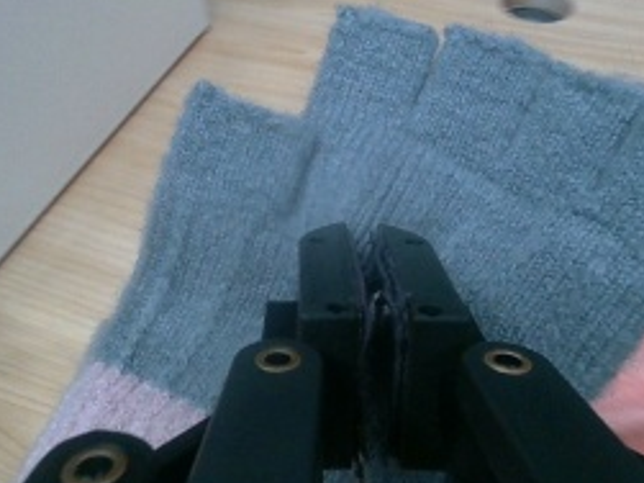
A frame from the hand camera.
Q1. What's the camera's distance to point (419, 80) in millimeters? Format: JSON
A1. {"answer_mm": 115}

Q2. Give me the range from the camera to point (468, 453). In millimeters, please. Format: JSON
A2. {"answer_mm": 67}

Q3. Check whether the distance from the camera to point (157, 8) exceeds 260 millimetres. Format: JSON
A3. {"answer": true}

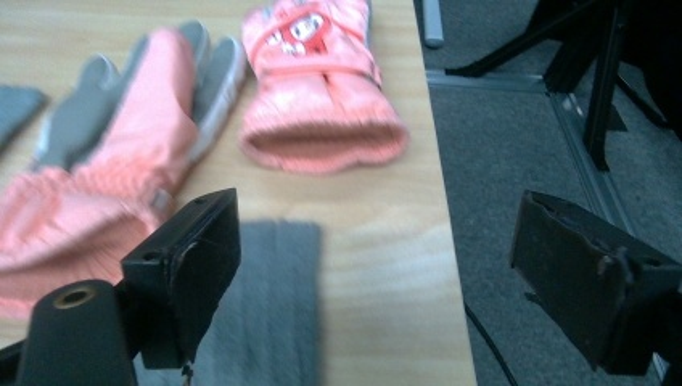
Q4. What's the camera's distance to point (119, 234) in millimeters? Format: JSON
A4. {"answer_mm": 155}

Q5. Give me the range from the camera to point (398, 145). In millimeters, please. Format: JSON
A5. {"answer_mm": 215}

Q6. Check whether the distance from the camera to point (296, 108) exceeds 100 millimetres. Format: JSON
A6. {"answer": true}

